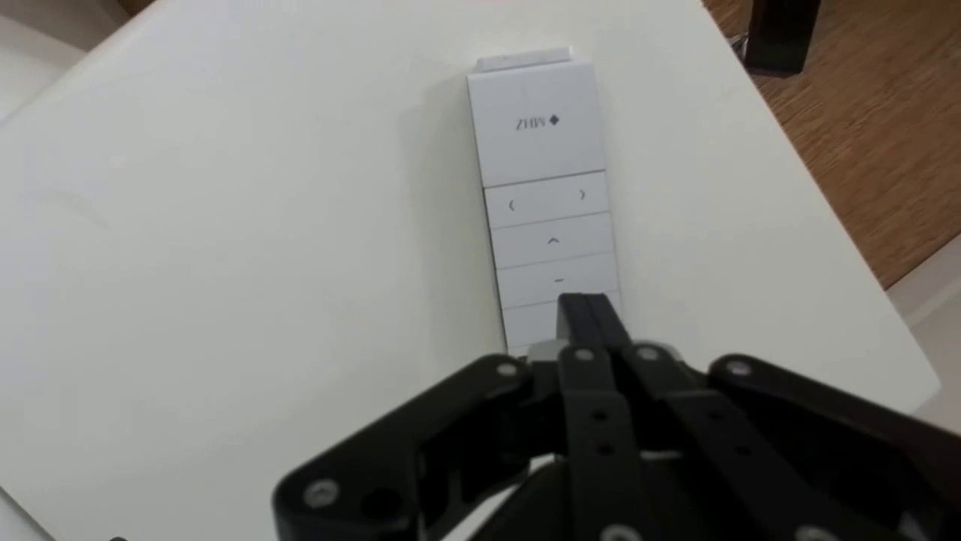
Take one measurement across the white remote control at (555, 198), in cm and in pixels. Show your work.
Actual size ~ 4.1 cm
Edges: (487, 208), (606, 191)
Size in the image = sqrt((606 - 487)**2 + (208 - 191)**2) = 120 px
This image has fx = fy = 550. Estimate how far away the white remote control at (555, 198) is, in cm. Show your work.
Distance from the camera = focal length * actual size / size in the image = 550 * 4.1 / 120 = 18.8 cm
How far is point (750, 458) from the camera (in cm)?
8.6
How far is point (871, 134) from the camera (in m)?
0.86
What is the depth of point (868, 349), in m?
0.22
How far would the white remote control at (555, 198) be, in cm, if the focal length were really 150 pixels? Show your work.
Distance from the camera = focal length * actual size / size in the image = 150 * 4.1 / 120 = 5.1 cm
